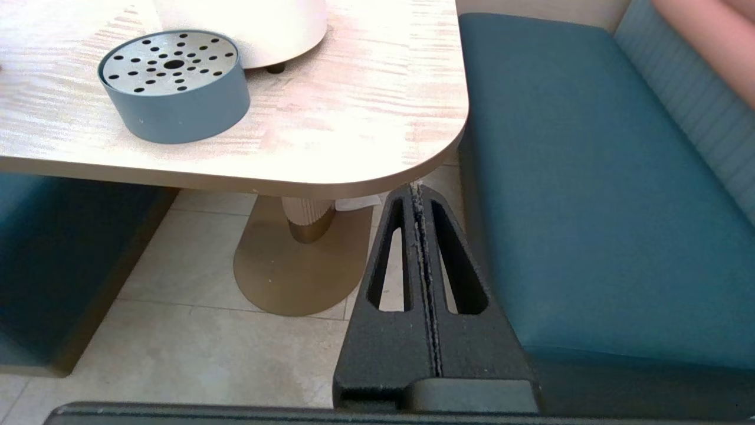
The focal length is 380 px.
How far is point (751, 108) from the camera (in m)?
0.772
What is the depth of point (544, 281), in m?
0.619
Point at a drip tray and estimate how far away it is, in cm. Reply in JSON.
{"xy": [175, 83], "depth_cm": 32.2}
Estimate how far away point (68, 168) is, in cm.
33.4
